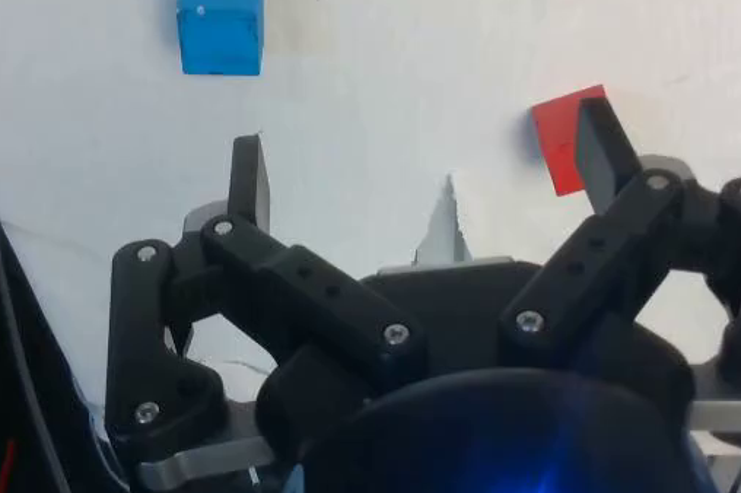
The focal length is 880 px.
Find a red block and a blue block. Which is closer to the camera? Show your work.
Red block: at (559, 140), depth ≈ 62.1 cm
Blue block: at (222, 19), depth ≈ 54.2 cm
Depths: 54.2 < 62.1
Closer to the camera: blue block
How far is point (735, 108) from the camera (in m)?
0.638
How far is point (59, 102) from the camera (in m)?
0.650
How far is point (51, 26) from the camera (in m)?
0.605
